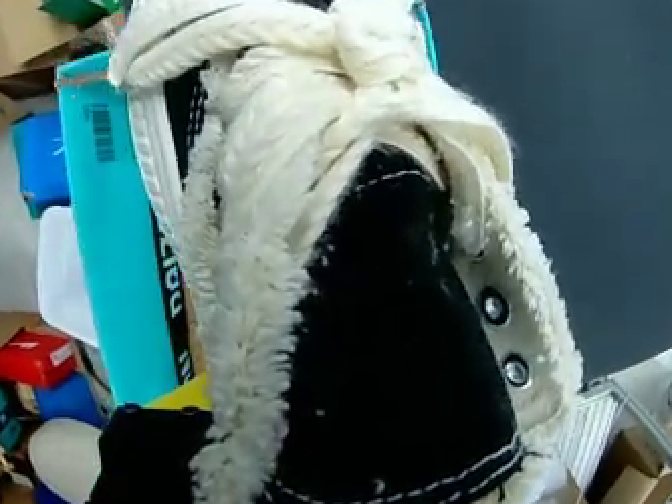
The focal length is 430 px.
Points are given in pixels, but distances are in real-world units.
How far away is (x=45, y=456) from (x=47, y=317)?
445 millimetres

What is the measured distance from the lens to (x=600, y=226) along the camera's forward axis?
1.248 feet

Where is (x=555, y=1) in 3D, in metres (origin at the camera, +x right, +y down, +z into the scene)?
(0.228, -0.227, 0.321)

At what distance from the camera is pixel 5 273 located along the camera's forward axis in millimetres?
1161

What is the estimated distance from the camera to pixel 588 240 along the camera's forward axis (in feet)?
1.260

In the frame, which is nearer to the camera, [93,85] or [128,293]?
[93,85]

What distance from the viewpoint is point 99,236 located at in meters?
0.237

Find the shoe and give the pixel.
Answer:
(340,246)

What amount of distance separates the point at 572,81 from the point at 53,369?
53.06 inches

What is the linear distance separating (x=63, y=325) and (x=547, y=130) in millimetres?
1068

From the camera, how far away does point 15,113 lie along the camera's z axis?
0.885 m

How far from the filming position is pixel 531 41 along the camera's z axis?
332 millimetres

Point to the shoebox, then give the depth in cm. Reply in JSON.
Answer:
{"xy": [122, 246], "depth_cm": 25.7}

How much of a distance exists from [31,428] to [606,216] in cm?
155.6

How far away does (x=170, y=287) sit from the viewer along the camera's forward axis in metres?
0.327

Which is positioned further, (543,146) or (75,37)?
(75,37)

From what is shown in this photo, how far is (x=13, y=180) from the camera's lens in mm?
1075

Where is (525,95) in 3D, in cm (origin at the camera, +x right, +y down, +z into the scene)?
(18.0, -13.5, 34.6)

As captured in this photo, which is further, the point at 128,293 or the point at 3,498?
the point at 3,498
